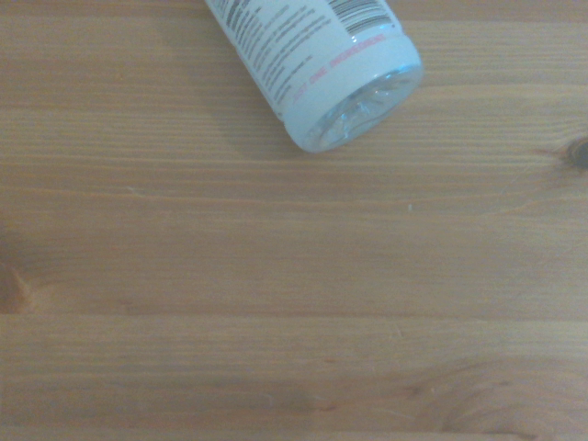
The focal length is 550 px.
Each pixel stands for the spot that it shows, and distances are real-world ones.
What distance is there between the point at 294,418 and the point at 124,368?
0.253 feet

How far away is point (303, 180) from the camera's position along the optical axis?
0.256 meters

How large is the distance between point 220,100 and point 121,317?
0.358 ft

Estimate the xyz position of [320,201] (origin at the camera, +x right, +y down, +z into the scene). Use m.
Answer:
(0.013, -0.012, 0.255)

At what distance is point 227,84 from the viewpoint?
0.263 metres

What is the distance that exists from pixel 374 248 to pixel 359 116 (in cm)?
6.0

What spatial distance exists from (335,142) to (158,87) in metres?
0.089

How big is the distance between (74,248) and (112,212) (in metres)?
0.023

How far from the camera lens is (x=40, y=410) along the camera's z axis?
242 mm

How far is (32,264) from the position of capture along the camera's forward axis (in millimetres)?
251

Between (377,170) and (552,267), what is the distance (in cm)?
8.9

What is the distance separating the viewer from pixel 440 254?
0.250 m

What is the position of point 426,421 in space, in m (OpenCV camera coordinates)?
(0.058, 0.083, 0.240)

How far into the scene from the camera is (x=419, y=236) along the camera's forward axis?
0.826 ft

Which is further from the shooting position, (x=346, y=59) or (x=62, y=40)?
(x=62, y=40)

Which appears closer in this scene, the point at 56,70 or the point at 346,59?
the point at 346,59

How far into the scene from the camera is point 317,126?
21.9 centimetres

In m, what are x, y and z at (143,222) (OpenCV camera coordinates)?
(-0.067, -0.002, 0.254)

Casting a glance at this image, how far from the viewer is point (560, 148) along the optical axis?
0.257 m

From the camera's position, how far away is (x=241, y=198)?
255mm
